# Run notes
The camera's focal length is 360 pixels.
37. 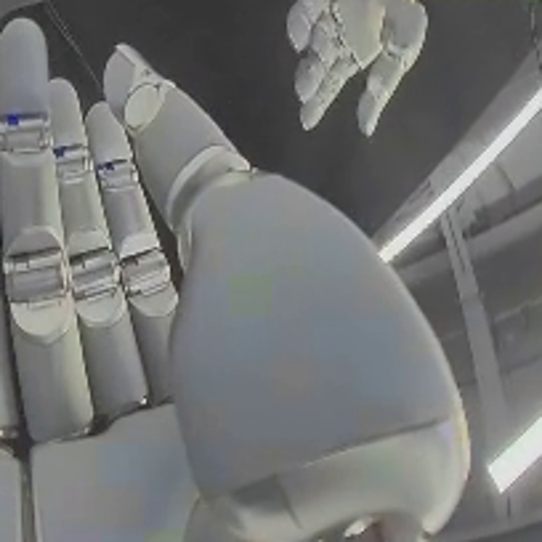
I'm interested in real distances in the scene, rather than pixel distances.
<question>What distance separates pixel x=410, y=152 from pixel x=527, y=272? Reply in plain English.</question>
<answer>Going straight from pixel x=410, y=152 to pixel x=527, y=272 covers 2.06 meters.</answer>
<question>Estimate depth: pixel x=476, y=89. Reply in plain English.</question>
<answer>The estimated depth of pixel x=476, y=89 from the camera is 1.29 meters.</answer>
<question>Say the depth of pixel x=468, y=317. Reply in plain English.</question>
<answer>From where the picture was taken, pixel x=468, y=317 is about 2.48 meters away.</answer>
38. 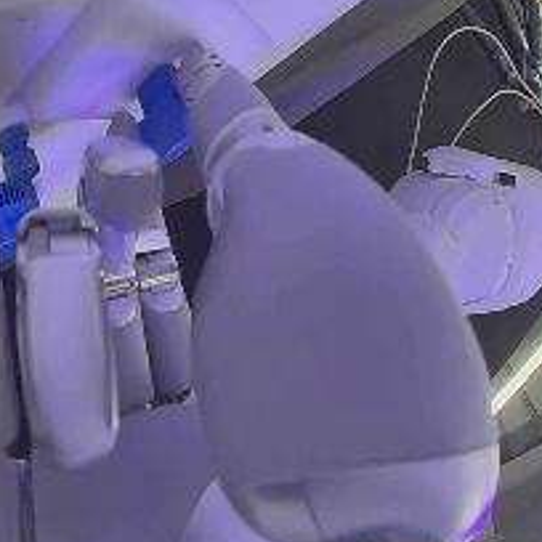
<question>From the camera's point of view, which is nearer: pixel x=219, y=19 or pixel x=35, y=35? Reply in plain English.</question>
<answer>Of pixel x=219, y=19 and pixel x=35, y=35, the one in front from the camera's view is pixel x=35, y=35.</answer>
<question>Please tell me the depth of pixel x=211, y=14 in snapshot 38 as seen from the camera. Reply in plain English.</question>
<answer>From the lens, pixel x=211, y=14 in snapshot 38 is about 0.12 meters away.</answer>
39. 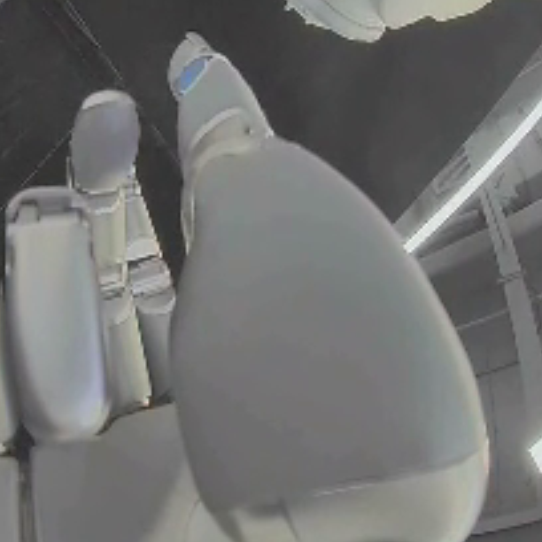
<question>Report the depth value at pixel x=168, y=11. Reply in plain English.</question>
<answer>Pixel x=168, y=11 lies at roughly 0.90 meters from the camera.</answer>
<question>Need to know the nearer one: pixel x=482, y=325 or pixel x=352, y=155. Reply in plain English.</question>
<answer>Between pixel x=352, y=155 and pixel x=482, y=325, the nearer to the camera turns out to be pixel x=352, y=155.</answer>
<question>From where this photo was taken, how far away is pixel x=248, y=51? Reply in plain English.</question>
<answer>The depth of pixel x=248, y=51 is 1.00 meters.</answer>
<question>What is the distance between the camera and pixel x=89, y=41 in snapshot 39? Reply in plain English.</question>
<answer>Seen from the camera, pixel x=89, y=41 in snapshot 39 lies at a depth of 0.85 meters.</answer>
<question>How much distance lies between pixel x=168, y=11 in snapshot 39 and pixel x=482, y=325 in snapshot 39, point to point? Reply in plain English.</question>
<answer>The segment joining pixel x=168, y=11 in snapshot 39 and pixel x=482, y=325 in snapshot 39 has a length of 2.87 meters.</answer>
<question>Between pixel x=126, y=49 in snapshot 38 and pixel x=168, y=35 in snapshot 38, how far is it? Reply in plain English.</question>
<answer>Going straight from pixel x=168, y=35 in snapshot 38 to pixel x=126, y=49 in snapshot 38 covers 0.02 meters.</answer>
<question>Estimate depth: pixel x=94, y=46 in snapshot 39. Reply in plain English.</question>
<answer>The camera sees pixel x=94, y=46 in snapshot 39 at a depth of 0.87 meters.</answer>
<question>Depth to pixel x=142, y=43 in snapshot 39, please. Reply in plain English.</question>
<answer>The distance between the lens and pixel x=142, y=43 in snapshot 39 is 0.92 meters.</answer>
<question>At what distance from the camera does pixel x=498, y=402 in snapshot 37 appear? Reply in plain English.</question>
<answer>Pixel x=498, y=402 in snapshot 37 is at a depth of 2.11 meters.</answer>
